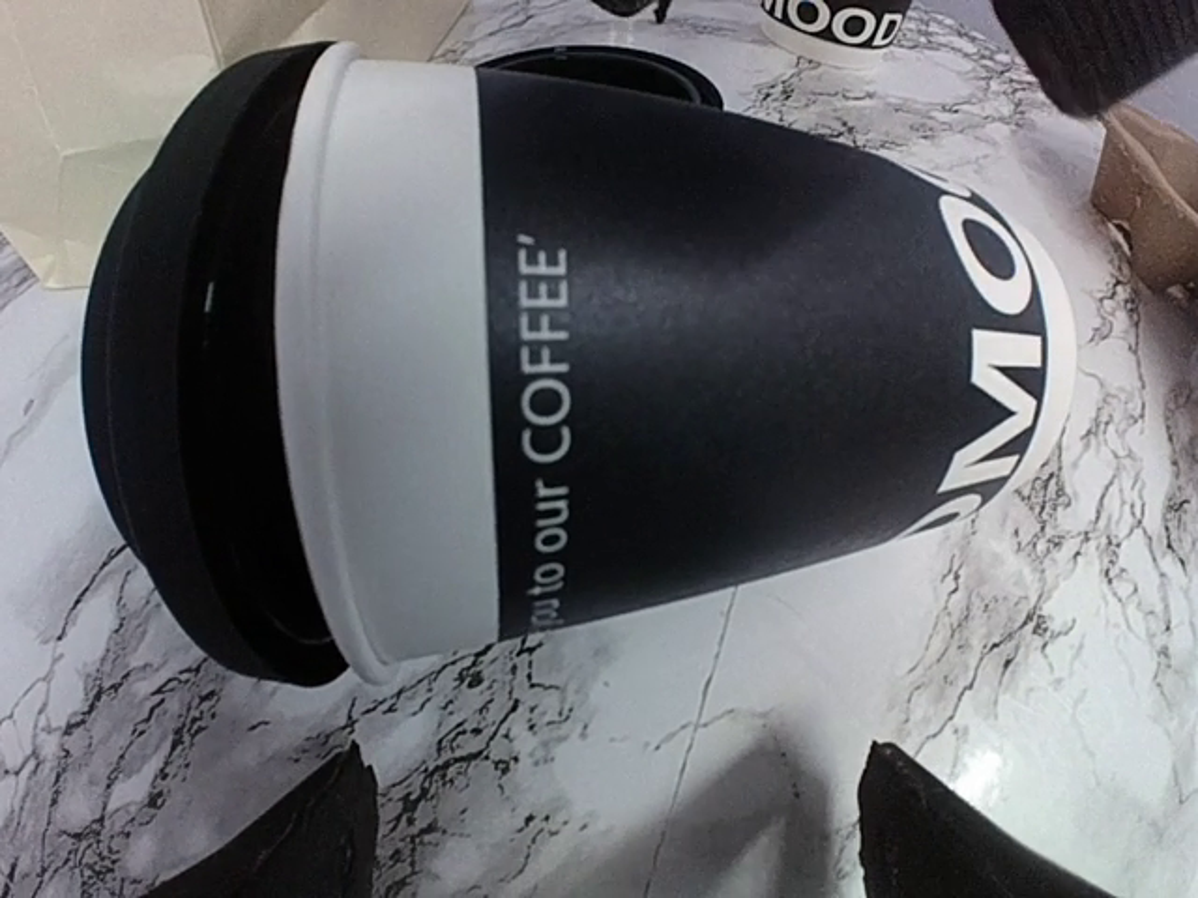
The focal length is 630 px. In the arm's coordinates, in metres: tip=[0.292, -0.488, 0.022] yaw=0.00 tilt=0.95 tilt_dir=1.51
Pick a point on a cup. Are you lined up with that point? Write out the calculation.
Cup: at (837, 32)
Spot straight below the gripper: (613, 790)
Offset right in the picture: about 0.098 m
Offset up in the picture: about 0.267 m
Picture right, in the arm's axes = (cos(yaw), sin(yaw)) = (cos(0.00), sin(0.00)) = (1.000, 0.000)
Picture up, in the arm's axes = (-sin(yaw), cos(yaw)) = (0.000, 1.000)
Move = offset right * picture right + offset up * picture up = 0.098 * (1.000, 0.000) + 0.267 * (0.000, 1.000) = (0.098, 0.267) m
Goal = tip + move = (0.292, -0.488) + (0.098, 0.267) = (0.390, -0.221) m
Distance to move = sqrt(0.098^2 + 0.267^2) = 0.284 m
Lined up (within 0.02 m)? 0.284 >= 0.02, so no
